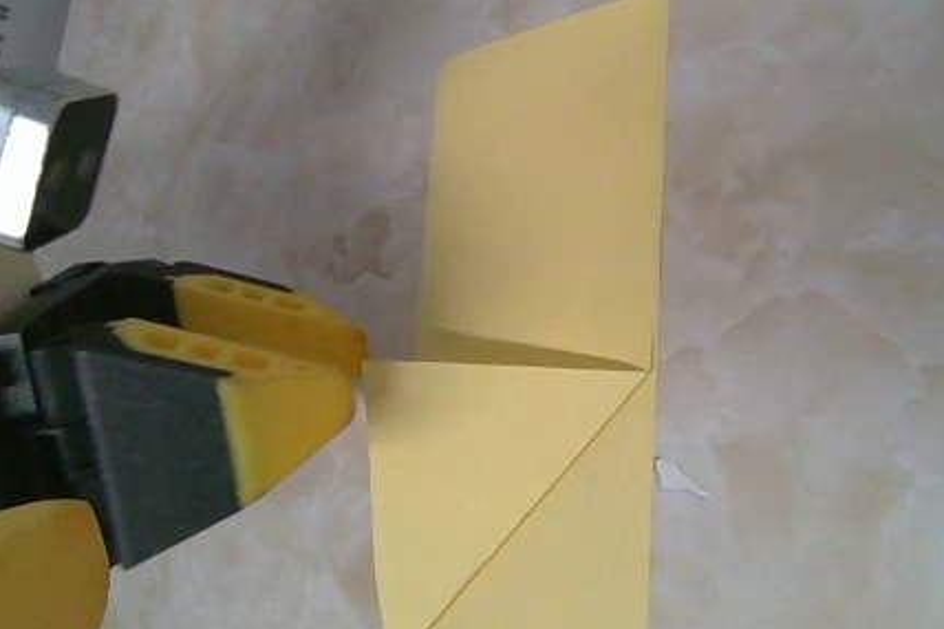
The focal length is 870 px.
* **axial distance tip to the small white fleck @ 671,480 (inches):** 3.5
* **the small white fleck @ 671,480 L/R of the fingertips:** right
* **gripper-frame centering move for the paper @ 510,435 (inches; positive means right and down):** [-0.2, 3.6]
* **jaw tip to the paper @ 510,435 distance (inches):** 6.1
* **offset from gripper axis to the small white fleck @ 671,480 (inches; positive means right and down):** [1.3, 2.8]
